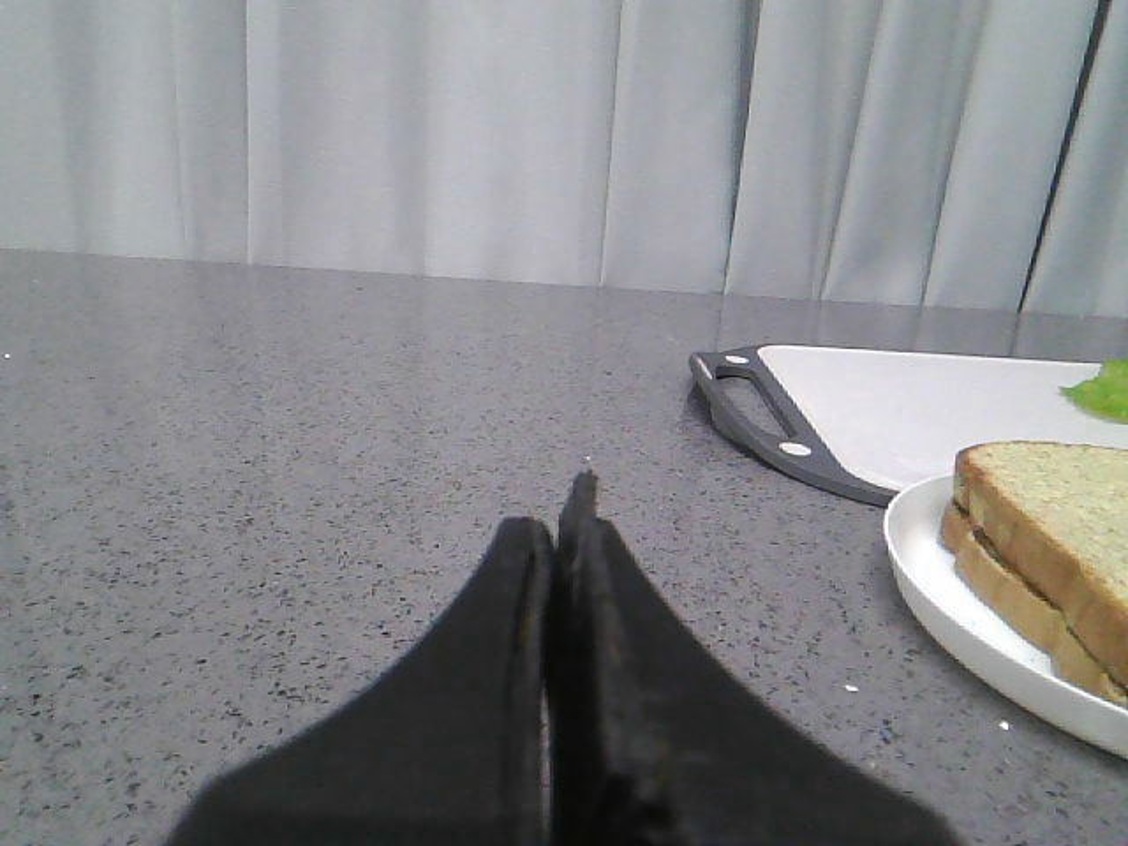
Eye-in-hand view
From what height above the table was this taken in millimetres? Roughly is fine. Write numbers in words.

one hundred seventy-one millimetres

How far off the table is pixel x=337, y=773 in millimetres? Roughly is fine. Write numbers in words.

one hundred twenty-five millimetres

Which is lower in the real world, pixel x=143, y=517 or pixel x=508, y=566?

pixel x=143, y=517

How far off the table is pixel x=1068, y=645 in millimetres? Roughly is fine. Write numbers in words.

seventeen millimetres

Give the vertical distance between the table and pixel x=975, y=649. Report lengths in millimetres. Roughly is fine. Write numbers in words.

sixteen millimetres

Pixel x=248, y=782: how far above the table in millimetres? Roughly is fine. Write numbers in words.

one hundred twenty-six millimetres

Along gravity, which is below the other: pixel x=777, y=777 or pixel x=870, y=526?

pixel x=870, y=526

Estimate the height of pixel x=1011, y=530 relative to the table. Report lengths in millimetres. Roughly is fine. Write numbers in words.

thirty-five millimetres

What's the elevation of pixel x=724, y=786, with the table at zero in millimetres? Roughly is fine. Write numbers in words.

one hundred twenty-six millimetres

